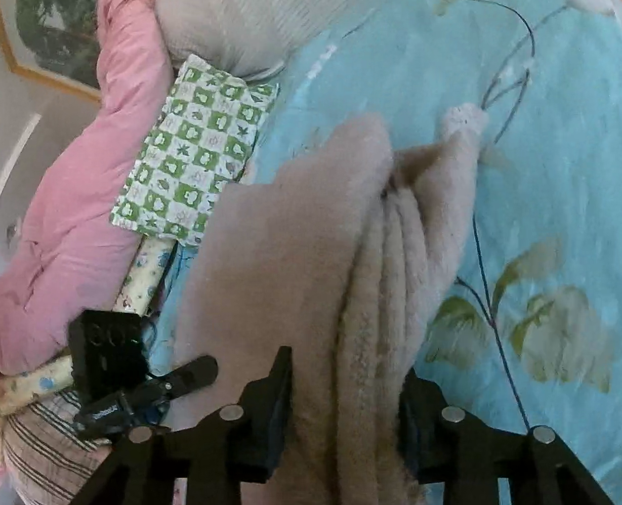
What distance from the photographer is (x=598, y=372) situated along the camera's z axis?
6.2cm

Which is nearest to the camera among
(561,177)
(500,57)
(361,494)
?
(361,494)

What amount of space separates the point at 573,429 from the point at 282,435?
0.315 ft

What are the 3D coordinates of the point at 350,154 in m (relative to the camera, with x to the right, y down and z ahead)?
(0.017, -0.043, 0.132)

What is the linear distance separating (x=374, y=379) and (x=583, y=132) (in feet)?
0.441

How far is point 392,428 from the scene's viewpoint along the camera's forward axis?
79mm

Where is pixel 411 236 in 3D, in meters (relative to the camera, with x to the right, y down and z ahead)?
(0.035, -0.006, 0.105)

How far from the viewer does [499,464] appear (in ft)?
0.180

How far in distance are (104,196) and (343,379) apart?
21.92 inches

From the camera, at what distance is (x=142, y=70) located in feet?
1.405

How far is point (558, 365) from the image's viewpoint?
76 mm

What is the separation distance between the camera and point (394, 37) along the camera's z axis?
24.5 cm

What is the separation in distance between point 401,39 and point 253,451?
1.036 feet

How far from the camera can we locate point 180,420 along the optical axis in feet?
0.536

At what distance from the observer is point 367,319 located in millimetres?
91

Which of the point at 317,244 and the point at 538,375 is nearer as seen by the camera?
the point at 538,375

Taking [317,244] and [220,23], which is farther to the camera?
[220,23]

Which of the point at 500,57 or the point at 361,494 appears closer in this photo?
the point at 361,494

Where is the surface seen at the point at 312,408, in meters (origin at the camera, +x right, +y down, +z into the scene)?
(0.000, 0.049, 0.091)

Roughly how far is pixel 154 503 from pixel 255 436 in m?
0.034

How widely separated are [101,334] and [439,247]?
0.636ft

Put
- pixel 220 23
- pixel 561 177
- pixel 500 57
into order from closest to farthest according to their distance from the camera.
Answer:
pixel 561 177 < pixel 500 57 < pixel 220 23

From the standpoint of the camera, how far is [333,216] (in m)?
0.123
